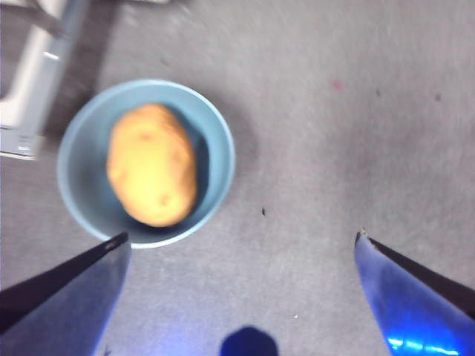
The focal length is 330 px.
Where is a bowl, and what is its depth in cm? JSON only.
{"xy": [90, 198], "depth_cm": 24.7}
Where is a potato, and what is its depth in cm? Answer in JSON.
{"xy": [151, 157], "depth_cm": 23.7}
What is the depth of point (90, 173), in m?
0.26
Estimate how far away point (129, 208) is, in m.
0.24
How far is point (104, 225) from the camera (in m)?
0.24
